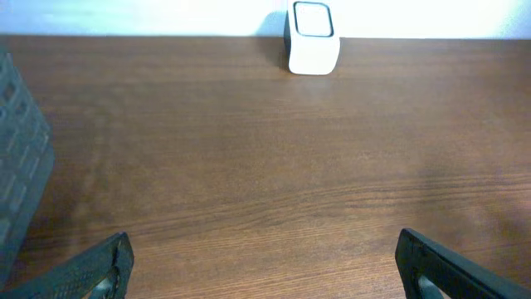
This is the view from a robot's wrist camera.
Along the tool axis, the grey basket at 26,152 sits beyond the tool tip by 175 mm.
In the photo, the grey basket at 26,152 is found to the left of the gripper.
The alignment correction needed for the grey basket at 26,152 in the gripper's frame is 248 mm to the left and 51 mm down.
